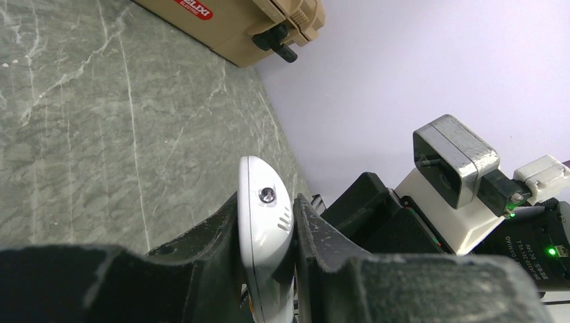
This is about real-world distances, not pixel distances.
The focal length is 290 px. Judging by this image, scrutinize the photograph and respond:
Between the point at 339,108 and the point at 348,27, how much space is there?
18.4cm

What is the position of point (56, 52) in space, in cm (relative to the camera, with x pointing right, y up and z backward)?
(-25.2, 12.2, -31.7)

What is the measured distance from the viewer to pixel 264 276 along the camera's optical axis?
10.0 cm

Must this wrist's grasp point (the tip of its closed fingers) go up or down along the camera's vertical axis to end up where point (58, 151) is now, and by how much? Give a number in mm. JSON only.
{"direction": "up", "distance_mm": 29}

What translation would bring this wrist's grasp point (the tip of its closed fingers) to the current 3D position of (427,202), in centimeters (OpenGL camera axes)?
(10.2, -0.9, -4.3)

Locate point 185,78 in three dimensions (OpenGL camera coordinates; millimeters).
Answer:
(-168, 144, -491)

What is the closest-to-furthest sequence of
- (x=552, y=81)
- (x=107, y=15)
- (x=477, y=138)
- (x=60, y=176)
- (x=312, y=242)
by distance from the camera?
1. (x=312, y=242)
2. (x=477, y=138)
3. (x=60, y=176)
4. (x=107, y=15)
5. (x=552, y=81)

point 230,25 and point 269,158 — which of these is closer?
point 230,25

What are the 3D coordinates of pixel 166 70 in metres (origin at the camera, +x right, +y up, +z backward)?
(-0.187, 0.146, -0.458)

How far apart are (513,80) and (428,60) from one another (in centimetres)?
16.9

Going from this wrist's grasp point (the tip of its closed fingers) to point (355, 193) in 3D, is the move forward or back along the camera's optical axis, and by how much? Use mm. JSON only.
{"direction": "forward", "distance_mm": 67}

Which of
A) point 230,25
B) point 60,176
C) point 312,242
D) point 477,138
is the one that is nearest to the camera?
point 312,242

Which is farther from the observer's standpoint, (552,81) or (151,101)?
(552,81)

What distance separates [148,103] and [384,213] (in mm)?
351

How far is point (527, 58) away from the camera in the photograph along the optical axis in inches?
22.25

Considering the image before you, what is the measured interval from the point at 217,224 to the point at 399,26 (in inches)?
26.44

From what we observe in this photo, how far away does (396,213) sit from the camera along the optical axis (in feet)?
0.647

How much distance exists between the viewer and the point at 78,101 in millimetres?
321

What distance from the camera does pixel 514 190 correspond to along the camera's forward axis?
146mm

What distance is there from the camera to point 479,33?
578mm

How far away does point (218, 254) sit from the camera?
7.7 cm

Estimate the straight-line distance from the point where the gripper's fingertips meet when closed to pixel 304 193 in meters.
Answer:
0.599

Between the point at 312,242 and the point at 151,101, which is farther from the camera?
the point at 151,101

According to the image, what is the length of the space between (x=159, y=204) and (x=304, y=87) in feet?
1.603

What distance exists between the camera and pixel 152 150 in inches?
15.20

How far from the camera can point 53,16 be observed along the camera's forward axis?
1.075 feet

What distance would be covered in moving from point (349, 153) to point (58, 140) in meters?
0.600
